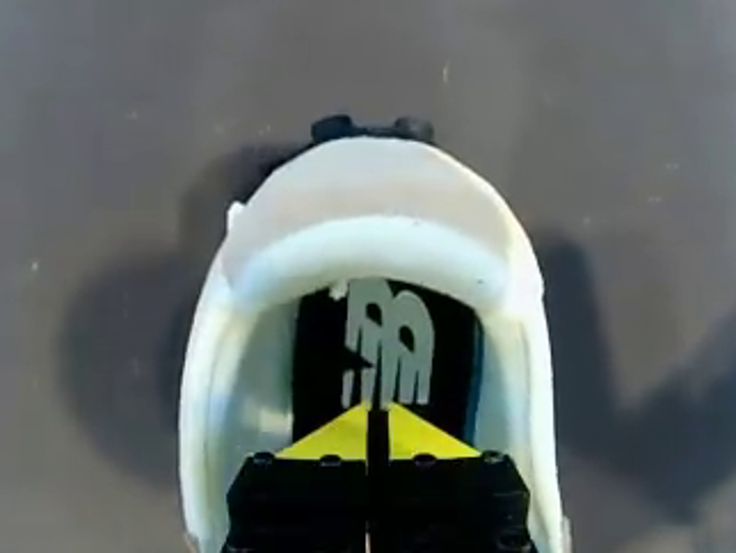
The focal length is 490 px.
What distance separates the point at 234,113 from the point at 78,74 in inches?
3.05

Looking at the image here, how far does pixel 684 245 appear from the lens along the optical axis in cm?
19.1

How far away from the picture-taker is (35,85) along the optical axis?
0.168 meters

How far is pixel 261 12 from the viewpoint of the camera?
0.173 metres

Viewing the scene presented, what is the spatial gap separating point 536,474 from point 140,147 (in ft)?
0.580

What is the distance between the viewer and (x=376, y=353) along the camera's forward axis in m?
0.138

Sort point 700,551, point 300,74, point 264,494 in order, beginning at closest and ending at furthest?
1. point 264,494
2. point 300,74
3. point 700,551

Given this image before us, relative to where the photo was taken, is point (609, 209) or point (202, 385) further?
point (609, 209)

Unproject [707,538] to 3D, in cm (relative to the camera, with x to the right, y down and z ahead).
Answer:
(19.9, 16.5, 20.6)

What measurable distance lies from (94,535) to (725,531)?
0.350 meters

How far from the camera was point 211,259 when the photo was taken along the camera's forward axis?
0.178 m

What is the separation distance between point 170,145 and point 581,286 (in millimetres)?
177

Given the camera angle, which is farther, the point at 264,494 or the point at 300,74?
the point at 300,74

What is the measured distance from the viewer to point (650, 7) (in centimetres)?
18.2

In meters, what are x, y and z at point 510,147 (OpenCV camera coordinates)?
(0.057, -0.051, 0.182)

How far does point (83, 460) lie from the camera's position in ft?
0.591

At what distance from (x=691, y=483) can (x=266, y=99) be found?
0.924 ft

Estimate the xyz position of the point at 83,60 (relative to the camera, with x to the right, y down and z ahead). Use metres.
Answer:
(-0.126, -0.090, 0.169)

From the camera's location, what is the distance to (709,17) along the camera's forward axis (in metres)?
0.185

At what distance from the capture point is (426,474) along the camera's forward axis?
8.6 cm

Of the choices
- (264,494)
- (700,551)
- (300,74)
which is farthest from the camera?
(700,551)

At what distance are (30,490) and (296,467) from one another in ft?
0.636

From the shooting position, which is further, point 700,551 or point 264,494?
point 700,551
